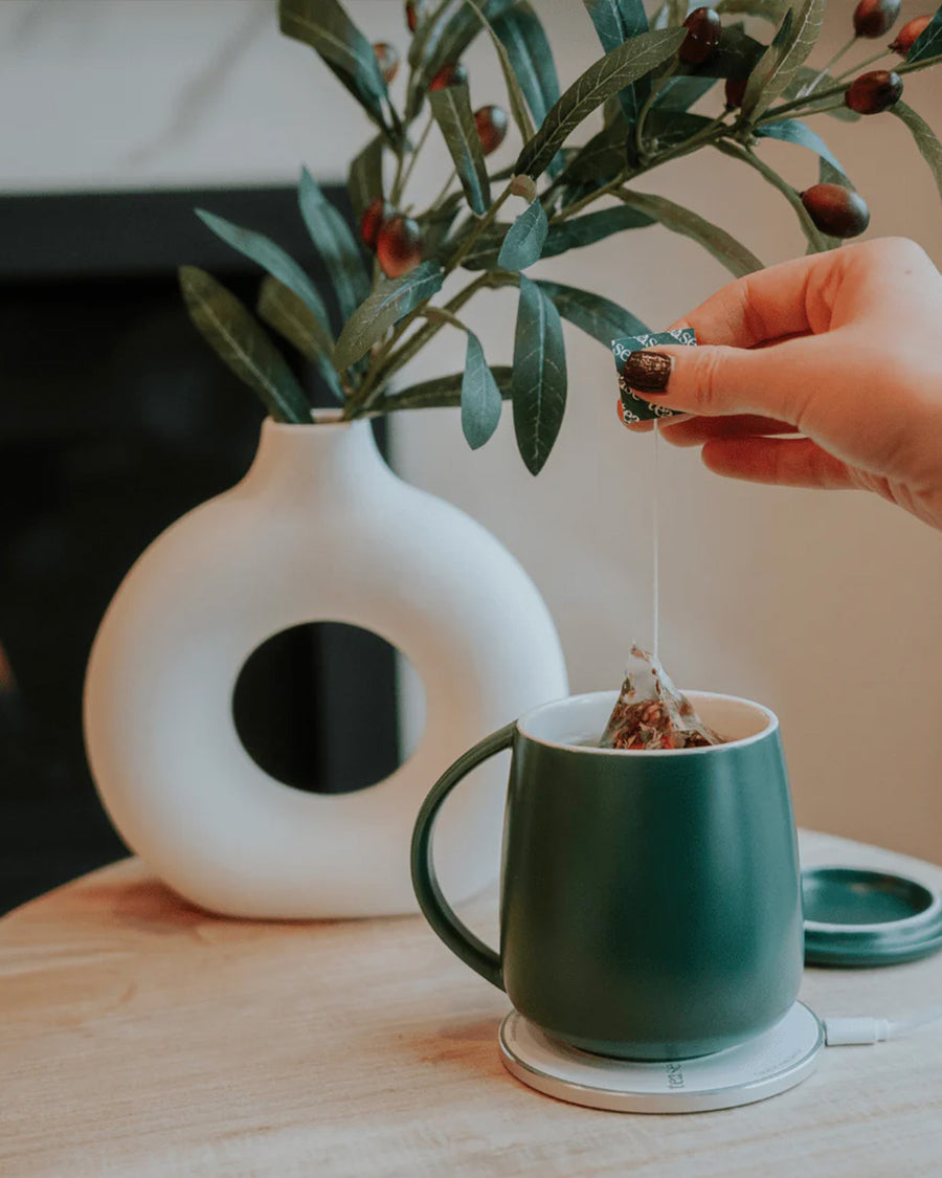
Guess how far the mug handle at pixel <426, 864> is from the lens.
59.0 cm
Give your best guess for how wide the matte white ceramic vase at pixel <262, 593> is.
16.3 cm
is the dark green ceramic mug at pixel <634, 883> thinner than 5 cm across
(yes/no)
No
